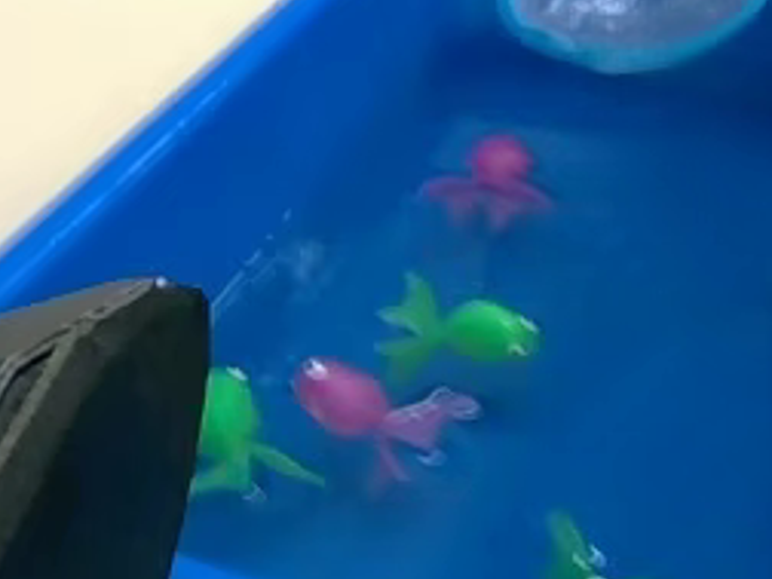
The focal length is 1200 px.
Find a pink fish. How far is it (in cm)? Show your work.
Location: (497, 188)
Endpoints: (445, 204), (532, 166)
Apparent size = √((532 - 445)² + (204 - 166)²) = 95 px
Real size ≈ 2.8 cm
Depth = focal length · real size / apparent size = 1200 · 2.8 / 95 = 35.4 cm
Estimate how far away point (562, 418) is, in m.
0.269
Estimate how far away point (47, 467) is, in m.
0.065
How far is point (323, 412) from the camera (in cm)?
25.9
